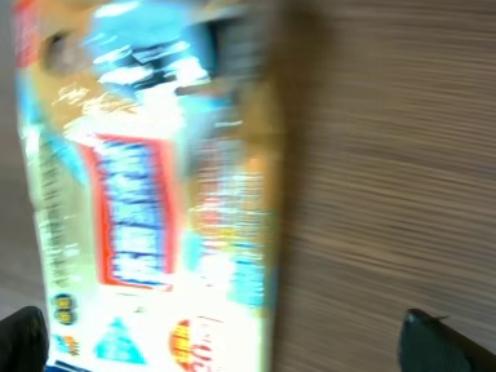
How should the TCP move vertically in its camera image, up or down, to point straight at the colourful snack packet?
Up
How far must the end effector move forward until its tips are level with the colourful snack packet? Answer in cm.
About 9.8cm
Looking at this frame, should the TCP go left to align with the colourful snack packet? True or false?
True
